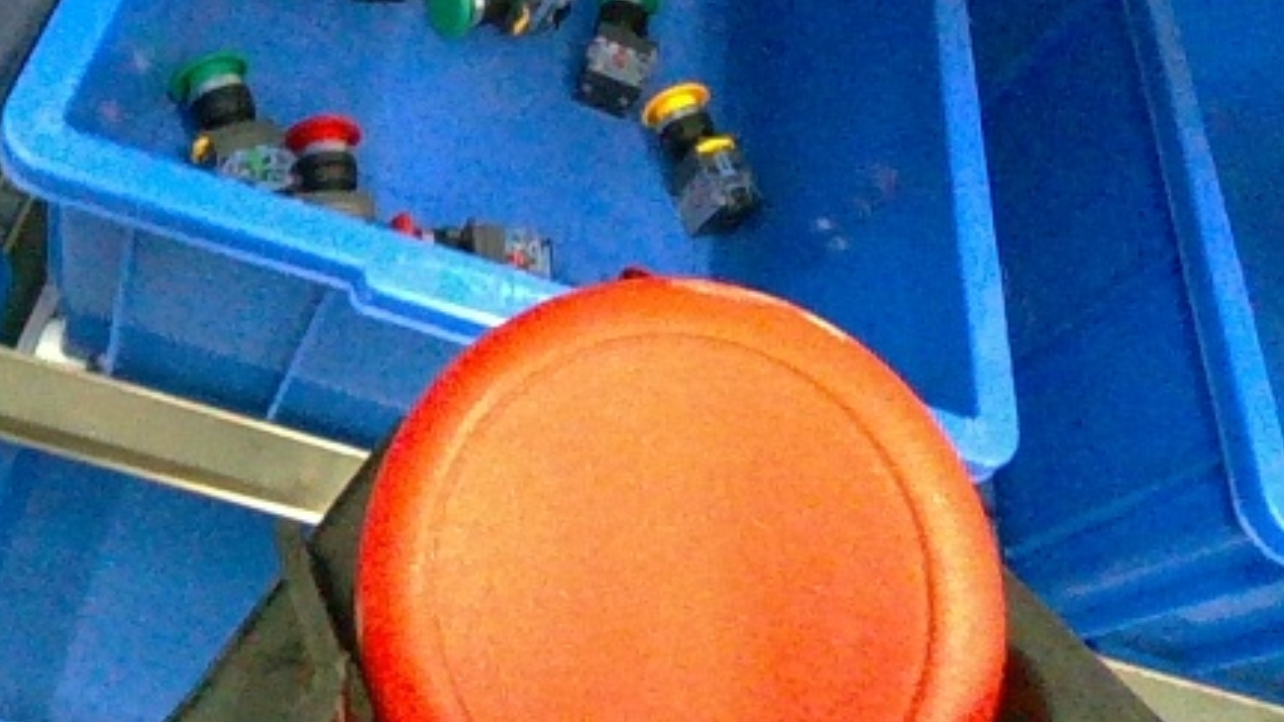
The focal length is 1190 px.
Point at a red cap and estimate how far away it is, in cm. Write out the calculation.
Pixel: (688, 613)
Edge pixels: (361, 586), (1000, 586)
Apparent size = 1000 − 361 = 639 px
Real size ≈ 3.8 cm
Distance from the camera = focal length × real size / apparent size = 1190 × 3.8 / 639 = 7.1 cm
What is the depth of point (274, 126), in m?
0.53
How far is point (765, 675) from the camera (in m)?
0.07
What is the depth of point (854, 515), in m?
0.07
